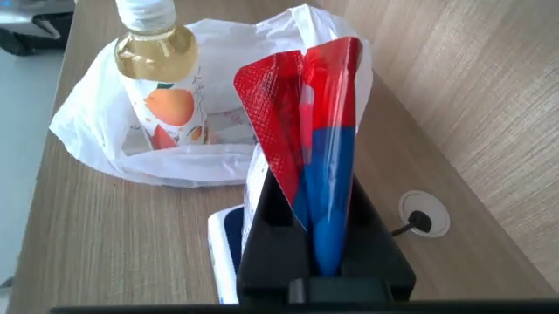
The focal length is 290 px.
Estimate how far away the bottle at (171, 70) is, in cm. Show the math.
True size ≈ 6.4 cm
Opposite edges: (121, 76), (199, 67)
Apparent size = √((199 − 121)² + (76 − 67)²) = 79 px
Depth = focal length × true size ÷ apparent size = 290 × 6.4 ÷ 79 = 23.5 cm
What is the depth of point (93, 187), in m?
0.29
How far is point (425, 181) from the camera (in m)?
0.34
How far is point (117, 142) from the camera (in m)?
0.25
